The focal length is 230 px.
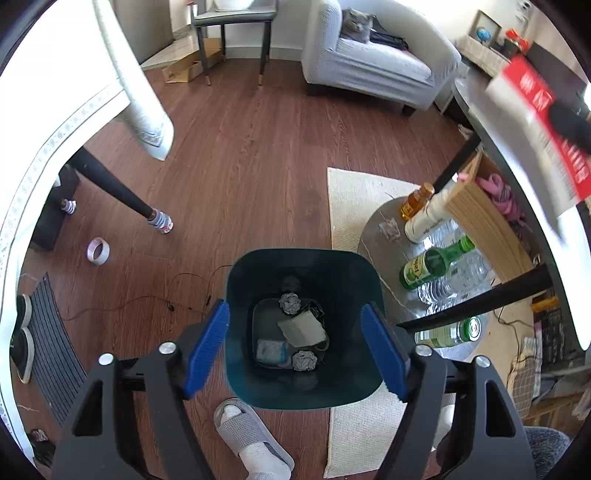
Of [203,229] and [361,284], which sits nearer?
[361,284]

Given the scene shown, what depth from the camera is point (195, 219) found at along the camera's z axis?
63.5cm

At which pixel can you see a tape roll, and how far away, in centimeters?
(98, 251), 52.3 centimeters

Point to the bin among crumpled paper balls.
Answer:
(290, 303)

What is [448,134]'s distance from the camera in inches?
41.44

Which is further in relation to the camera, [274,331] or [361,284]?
[274,331]

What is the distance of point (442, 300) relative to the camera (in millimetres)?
429

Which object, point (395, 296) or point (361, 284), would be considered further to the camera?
point (395, 296)

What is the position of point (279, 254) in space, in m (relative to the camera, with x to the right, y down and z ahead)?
(-0.020, 0.015, 0.332)

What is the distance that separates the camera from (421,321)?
0.350 m

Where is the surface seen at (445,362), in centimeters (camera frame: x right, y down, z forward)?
(5.5, 4.3, 6.0)

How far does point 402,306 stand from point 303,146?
2.140ft

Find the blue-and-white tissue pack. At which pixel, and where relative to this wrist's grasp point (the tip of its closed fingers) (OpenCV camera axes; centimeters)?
(271, 350), offset (-5.0, 21.2, 35.7)

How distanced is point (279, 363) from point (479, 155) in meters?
0.601

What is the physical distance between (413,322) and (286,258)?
0.278m

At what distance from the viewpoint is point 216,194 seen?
677 mm

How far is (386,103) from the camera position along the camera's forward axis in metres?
1.060

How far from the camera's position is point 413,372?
0.209 feet

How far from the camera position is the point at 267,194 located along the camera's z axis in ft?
2.282

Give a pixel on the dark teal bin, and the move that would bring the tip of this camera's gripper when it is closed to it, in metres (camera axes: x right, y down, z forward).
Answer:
(303, 254), offset (0.015, -0.020, 0.207)

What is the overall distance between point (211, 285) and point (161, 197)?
35.7 cm
